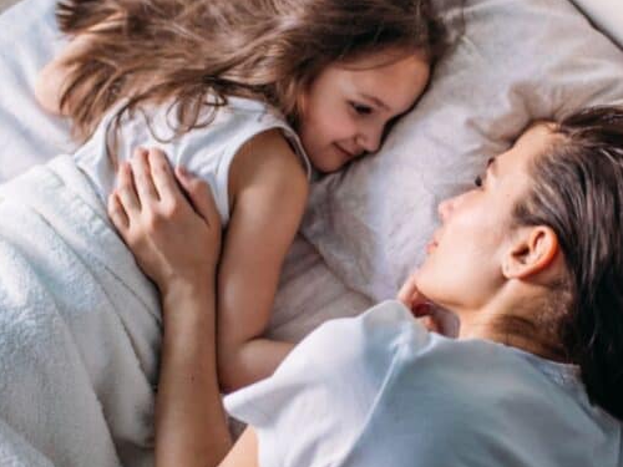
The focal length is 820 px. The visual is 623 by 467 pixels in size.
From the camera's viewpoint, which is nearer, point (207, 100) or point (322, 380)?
point (322, 380)

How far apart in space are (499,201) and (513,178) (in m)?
0.03

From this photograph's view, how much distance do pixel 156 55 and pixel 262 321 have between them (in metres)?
0.40

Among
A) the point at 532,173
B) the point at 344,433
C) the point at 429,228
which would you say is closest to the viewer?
the point at 344,433

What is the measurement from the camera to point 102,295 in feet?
2.93

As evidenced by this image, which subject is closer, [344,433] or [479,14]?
[344,433]

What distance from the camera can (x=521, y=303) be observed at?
0.73 m

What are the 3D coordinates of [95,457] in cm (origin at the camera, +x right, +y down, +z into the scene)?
(-22, 23, 86)

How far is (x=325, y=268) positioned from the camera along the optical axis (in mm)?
1056

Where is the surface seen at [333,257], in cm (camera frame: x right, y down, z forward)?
(3, 3, 103)

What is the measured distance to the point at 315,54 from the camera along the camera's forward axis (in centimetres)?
103

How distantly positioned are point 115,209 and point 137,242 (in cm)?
5

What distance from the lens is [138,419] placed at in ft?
3.01

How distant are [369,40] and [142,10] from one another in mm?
375

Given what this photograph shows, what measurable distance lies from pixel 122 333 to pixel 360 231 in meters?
0.29

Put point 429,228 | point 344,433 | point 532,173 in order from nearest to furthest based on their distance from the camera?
1. point 344,433
2. point 532,173
3. point 429,228

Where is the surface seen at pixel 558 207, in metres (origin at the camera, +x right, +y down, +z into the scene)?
(0.22, -0.02, 0.72)

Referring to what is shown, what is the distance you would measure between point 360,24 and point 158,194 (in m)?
0.32

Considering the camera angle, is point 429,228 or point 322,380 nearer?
point 322,380

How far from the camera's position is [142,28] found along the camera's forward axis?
1.19 metres

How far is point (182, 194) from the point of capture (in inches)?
39.3

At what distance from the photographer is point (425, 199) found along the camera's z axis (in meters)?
0.92

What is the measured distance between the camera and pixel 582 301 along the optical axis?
69 cm
